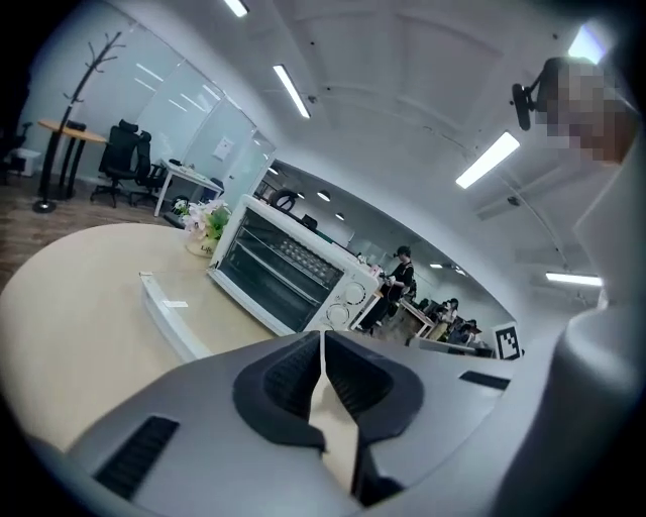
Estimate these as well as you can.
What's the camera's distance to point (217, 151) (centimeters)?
Approx. 251.1 centimeters

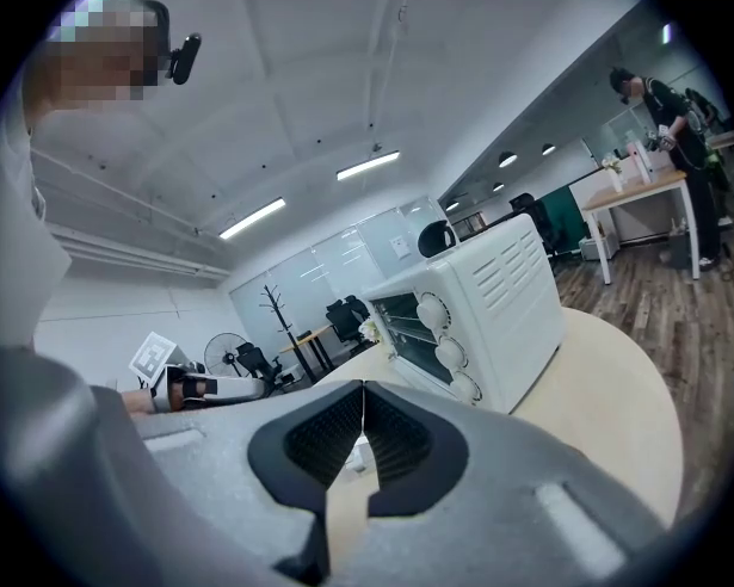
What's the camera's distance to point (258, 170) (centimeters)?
Approx. 253.0 centimeters

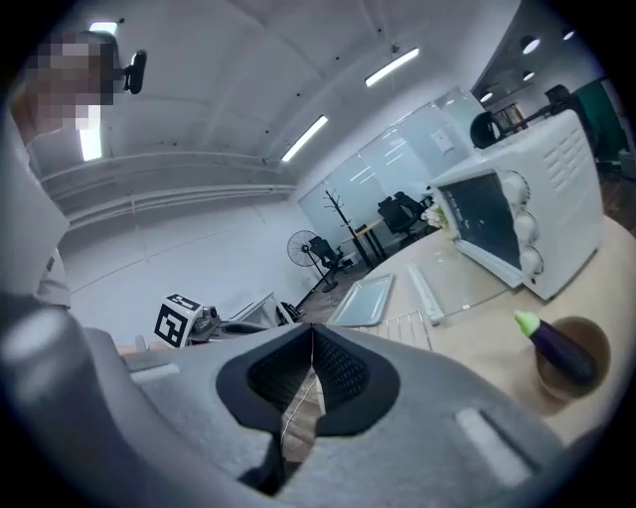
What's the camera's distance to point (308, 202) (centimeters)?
Approx. 428.3 centimeters

